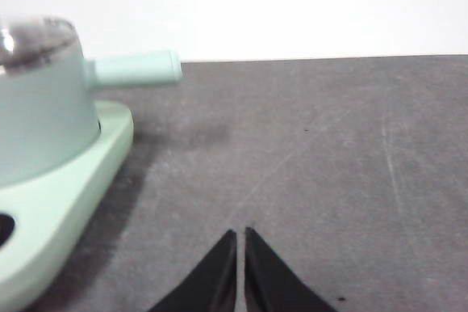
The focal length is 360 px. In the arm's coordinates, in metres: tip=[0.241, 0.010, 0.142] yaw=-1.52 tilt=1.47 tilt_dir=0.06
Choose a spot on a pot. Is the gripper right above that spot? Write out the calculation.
Pot: at (22, 114)
Spot straight below the gripper: below the image
Gap right in the image ~ -0.157 m
Gap up in the image ~ 0.150 m
Image right, in the arm's axes = (cos(yaw), sin(yaw)) = (cos(-1.52), sin(-1.52)) = (0.051, -0.999)
Image up, in the arm's axes = (-sin(yaw), cos(yaw)) = (0.999, 0.051)
Move = gap right * image right + gap up * image up = -0.157 * (0.051, -0.999) + 0.150 * (0.999, 0.051) = (0.142, 0.164) m
Goal = tip + move = (0.241, 0.010) + (0.142, 0.164) = (0.383, 0.174) m
Length of the move = sqrt(0.142**2 + 0.164**2) = 0.217 m
Lined up (within 0.02 m)? 0.217 >= 0.02, so no
